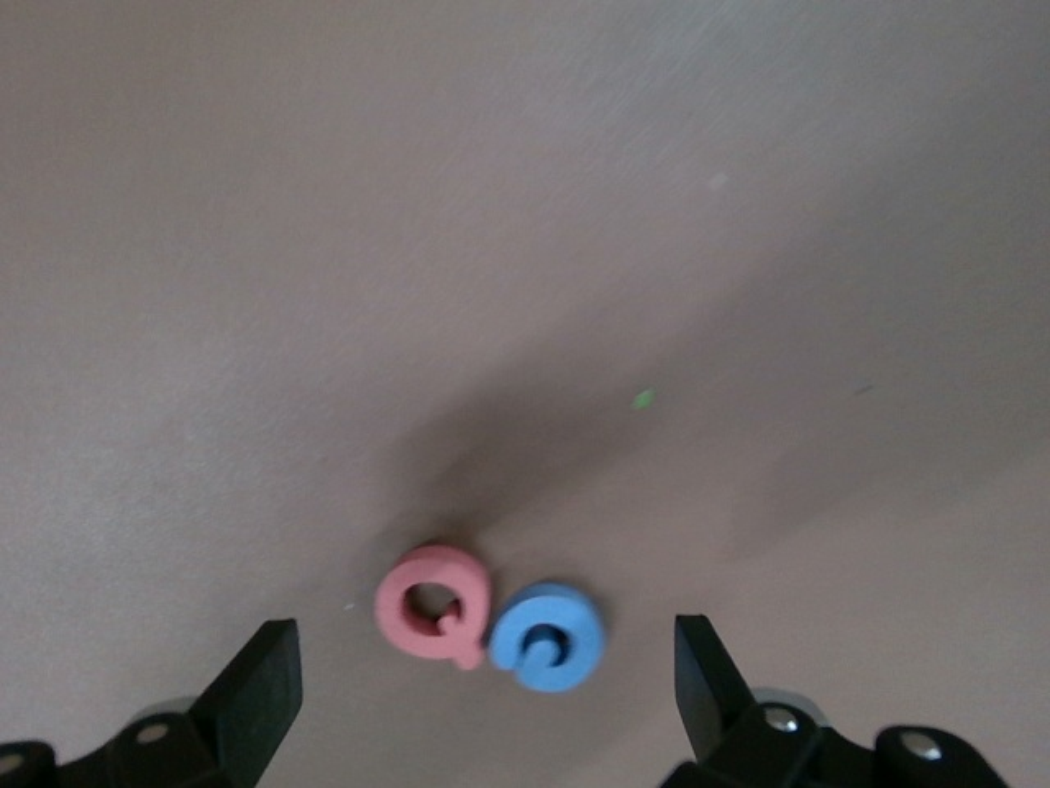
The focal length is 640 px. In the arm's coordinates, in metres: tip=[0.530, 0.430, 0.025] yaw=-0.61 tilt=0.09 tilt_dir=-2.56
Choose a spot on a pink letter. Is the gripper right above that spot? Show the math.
Pink letter: at (453, 639)
Spot straight below the gripper: (492, 588)
Gap right in the picture: about -0.011 m
Gap up in the picture: about -0.015 m
Picture right, in the arm's axes = (cos(yaw), sin(yaw)) = (cos(-0.61), sin(-0.61)) = (0.820, -0.573)
Picture up, in the arm's axes = (-sin(yaw), cos(yaw)) = (0.573, 0.820)
Move = gap right * picture right + gap up * picture up = -0.011 * (0.820, -0.573) + (-0.015) * (0.573, 0.820) = (-0.018, -0.006) m
Target = tip + move = (0.530, 0.430) + (-0.018, -0.006) = (0.512, 0.424) m
Distance to move = sqrt((-0.018)^2 + (-0.006)^2) = 0.019 m
Lined up (within 0.02 m)? 0.019 < 0.02, so yes
